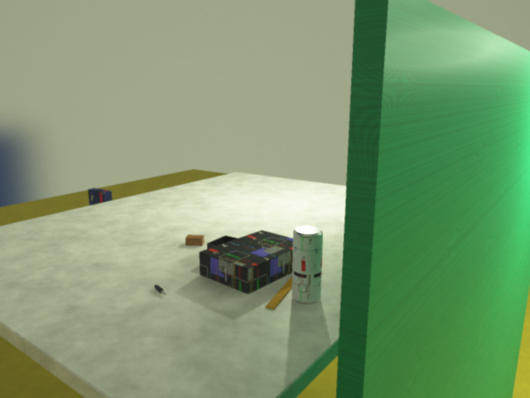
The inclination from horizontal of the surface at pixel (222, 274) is 90 degrees.
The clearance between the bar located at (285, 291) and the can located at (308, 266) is 0.012 m.
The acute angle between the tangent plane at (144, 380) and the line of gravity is 90 degrees.
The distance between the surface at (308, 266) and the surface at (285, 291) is 0.093 m.
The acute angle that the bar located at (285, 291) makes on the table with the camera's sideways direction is 68 degrees.
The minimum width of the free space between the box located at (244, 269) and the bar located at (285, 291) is 0.007 m.
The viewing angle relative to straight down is 77 degrees.
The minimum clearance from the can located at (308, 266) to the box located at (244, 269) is 0.064 m.
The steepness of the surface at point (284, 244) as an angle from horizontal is 0 degrees.
